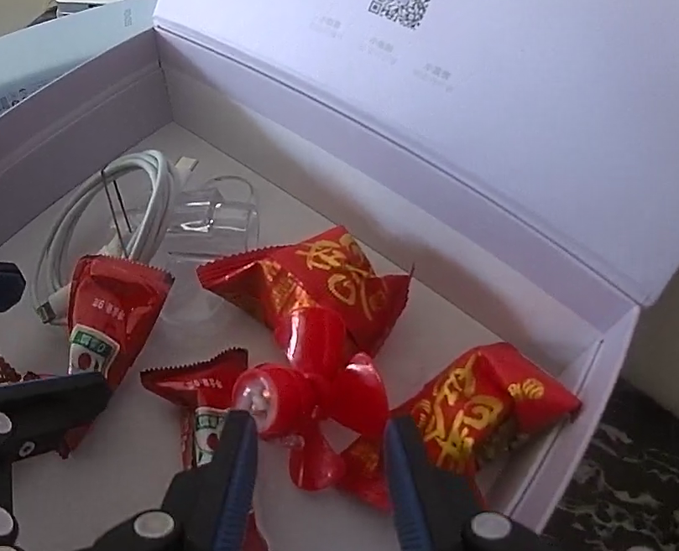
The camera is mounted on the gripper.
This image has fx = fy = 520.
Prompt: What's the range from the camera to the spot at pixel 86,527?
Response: roughly 13.7 cm

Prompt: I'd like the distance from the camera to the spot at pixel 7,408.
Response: roughly 10.0 cm

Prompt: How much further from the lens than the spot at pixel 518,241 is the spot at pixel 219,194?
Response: roughly 5.8 cm

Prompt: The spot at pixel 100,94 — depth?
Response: roughly 19.6 cm

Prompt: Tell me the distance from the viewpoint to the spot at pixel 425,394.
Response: roughly 14.9 cm

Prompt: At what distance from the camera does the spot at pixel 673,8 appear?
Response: roughly 10.7 cm

